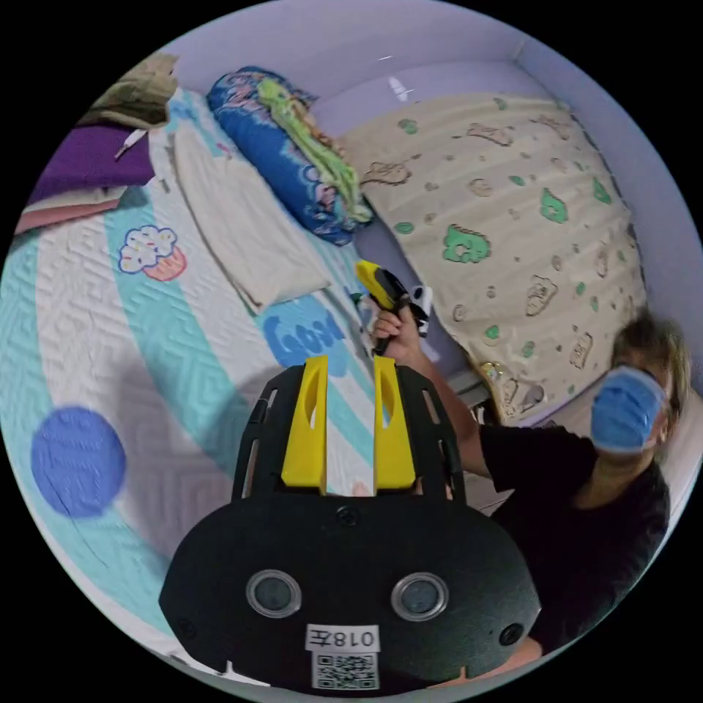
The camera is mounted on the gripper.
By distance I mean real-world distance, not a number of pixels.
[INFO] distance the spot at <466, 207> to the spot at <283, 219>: 93 centimetres
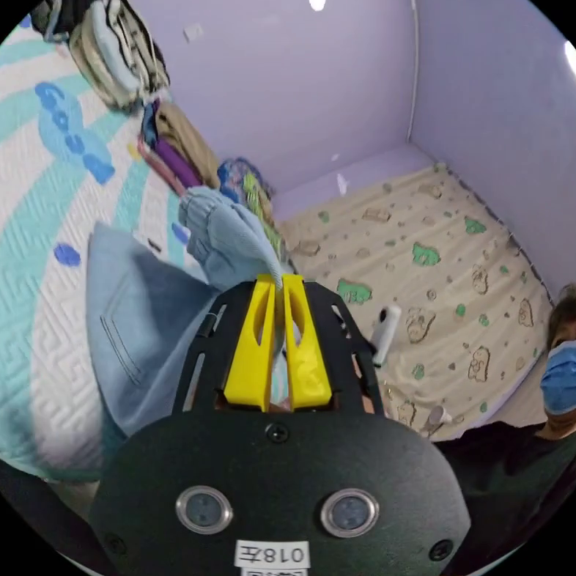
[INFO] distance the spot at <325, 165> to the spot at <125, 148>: 221 centimetres
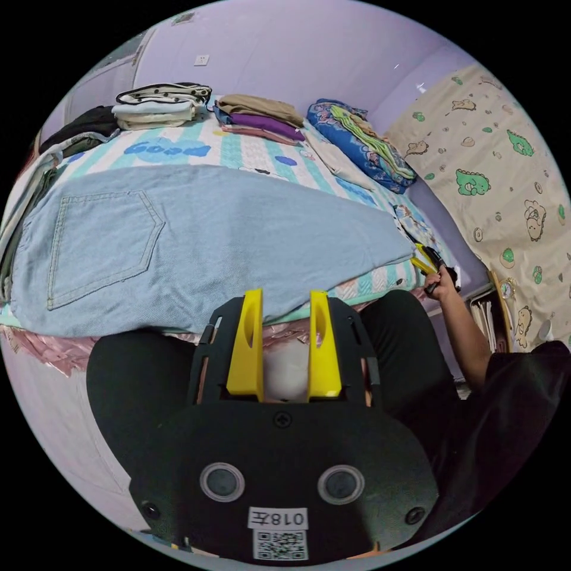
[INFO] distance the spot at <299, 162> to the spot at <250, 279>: 57 centimetres
